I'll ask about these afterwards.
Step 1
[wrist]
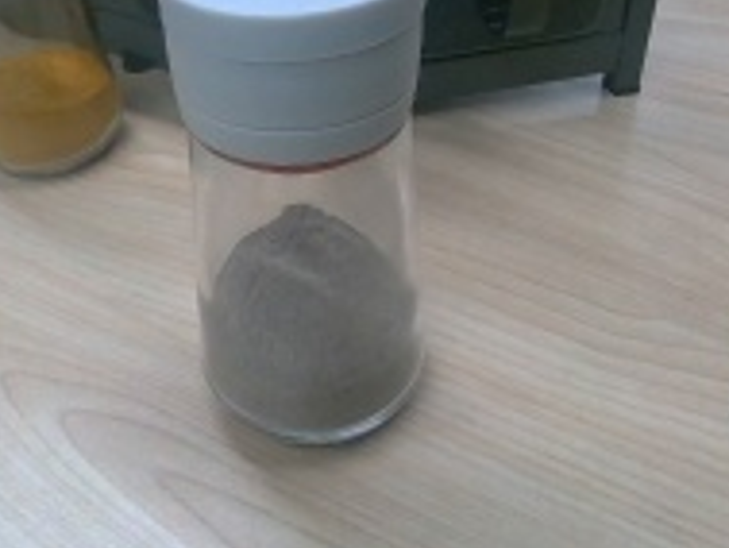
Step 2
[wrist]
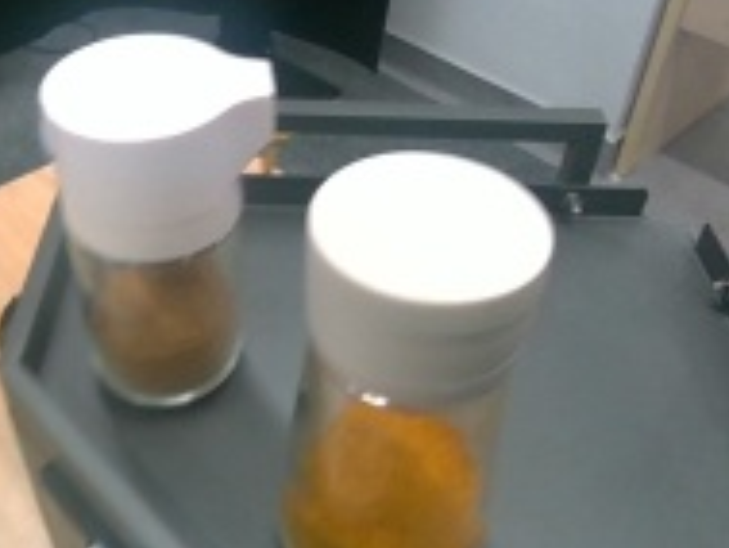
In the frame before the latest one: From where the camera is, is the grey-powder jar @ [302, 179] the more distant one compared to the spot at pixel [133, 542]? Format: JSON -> {"value": false}
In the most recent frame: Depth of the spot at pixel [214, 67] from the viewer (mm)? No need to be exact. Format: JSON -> {"value_mm": 248}
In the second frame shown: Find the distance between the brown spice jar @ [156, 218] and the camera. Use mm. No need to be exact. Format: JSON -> {"value_mm": 251}
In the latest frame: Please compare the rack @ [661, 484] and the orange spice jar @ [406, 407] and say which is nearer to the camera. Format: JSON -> {"value": "orange spice jar"}
